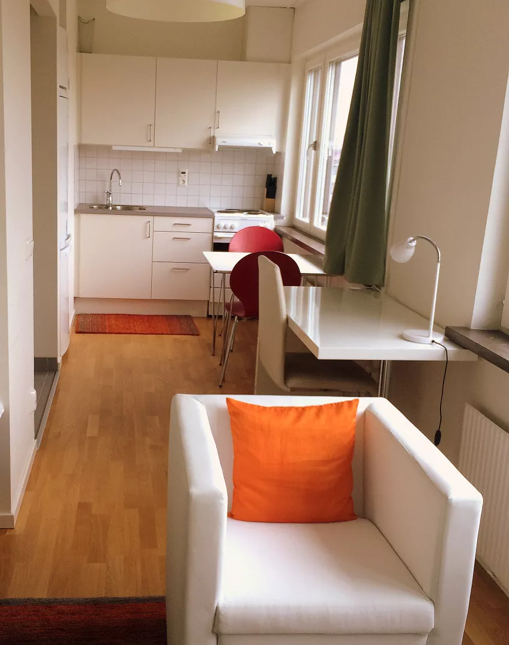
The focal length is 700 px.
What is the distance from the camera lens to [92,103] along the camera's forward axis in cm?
586

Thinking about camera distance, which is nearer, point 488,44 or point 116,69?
point 488,44

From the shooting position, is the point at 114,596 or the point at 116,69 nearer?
the point at 114,596

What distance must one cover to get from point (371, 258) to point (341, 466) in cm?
182

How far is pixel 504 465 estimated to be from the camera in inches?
92.5

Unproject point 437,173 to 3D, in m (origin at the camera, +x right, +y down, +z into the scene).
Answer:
(0.81, -0.66, 3.10)

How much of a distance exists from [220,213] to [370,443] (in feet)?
13.6

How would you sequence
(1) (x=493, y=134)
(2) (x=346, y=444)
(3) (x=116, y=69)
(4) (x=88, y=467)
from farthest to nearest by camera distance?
(3) (x=116, y=69)
(4) (x=88, y=467)
(1) (x=493, y=134)
(2) (x=346, y=444)

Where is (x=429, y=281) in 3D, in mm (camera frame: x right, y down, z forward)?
(796, -186, 3207)

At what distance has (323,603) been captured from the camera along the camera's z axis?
1.66m

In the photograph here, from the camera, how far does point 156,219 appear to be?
5.95 meters

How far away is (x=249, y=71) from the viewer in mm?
6016

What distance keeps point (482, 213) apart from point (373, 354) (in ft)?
2.29

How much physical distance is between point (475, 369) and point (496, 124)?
924 mm

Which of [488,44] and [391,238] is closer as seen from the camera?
[488,44]

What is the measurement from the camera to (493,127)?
8.63 ft

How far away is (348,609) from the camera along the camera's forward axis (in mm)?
1663

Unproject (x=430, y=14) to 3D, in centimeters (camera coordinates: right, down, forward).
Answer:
(80, -141, 322)

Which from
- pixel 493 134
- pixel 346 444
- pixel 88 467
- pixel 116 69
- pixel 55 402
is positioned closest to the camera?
pixel 346 444

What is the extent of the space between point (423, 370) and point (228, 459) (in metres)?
1.39

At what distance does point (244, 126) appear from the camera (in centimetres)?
612

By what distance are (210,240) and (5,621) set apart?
4258 millimetres

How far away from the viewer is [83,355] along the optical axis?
4910 millimetres
